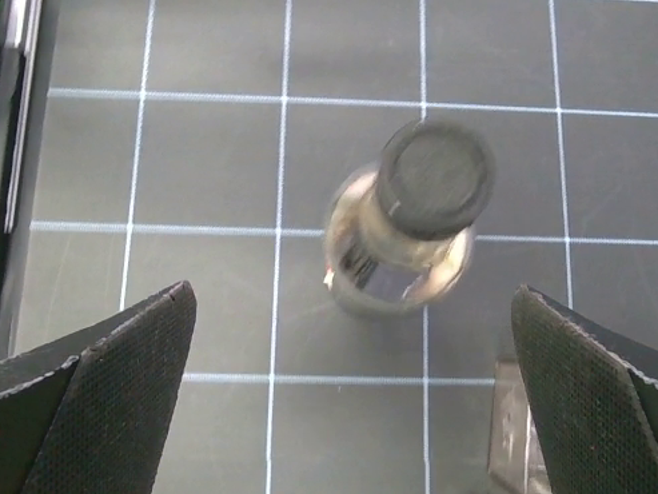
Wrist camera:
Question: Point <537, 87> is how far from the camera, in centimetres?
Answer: 40.2 centimetres

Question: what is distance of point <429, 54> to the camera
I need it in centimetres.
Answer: 40.8 centimetres

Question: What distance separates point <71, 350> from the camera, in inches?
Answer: 3.8 inches

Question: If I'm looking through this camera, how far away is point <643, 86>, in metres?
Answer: 0.401 metres

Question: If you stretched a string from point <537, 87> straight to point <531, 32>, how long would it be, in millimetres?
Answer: 48 millimetres

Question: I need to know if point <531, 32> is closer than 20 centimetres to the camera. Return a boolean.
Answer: False

